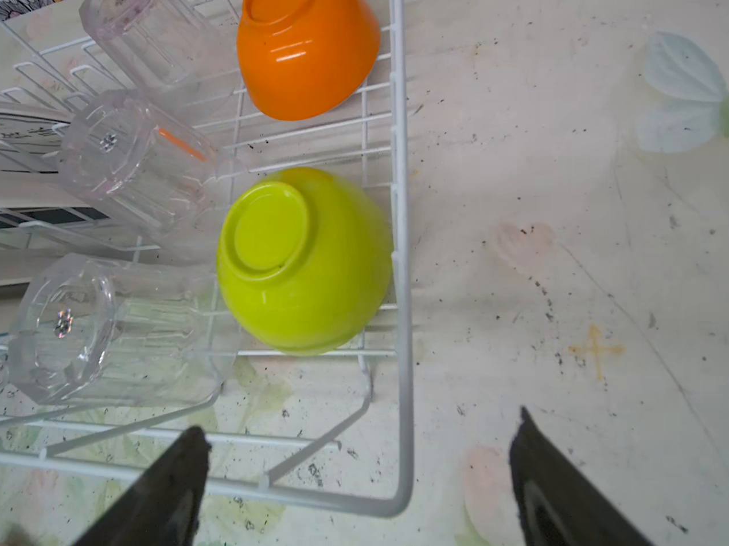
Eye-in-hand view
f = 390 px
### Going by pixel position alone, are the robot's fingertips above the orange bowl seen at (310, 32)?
No.

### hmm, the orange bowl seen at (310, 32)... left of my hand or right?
Left.

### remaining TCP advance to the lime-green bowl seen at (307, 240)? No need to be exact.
97 mm.

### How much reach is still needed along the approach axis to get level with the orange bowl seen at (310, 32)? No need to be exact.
216 mm.

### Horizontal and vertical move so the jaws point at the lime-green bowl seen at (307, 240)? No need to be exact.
Left: 22 mm and up: 0 mm.

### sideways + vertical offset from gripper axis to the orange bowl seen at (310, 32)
Left: 28 mm and up: 80 mm.

